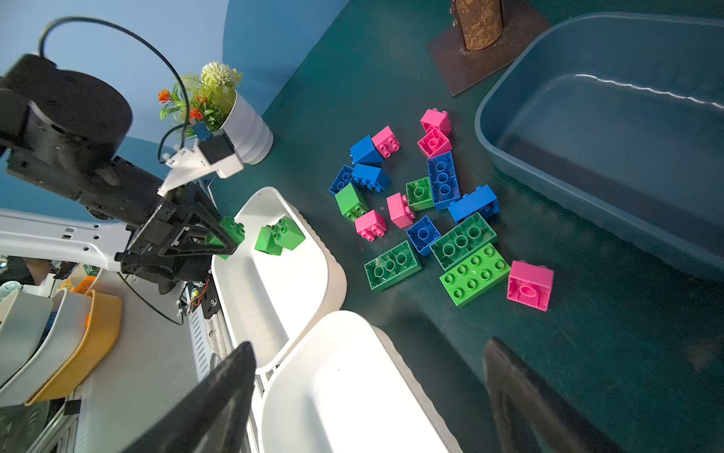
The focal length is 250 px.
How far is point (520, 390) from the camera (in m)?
0.073
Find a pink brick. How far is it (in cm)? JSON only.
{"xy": [530, 285], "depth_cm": 22.4}
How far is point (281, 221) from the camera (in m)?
0.408
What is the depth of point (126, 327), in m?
0.620
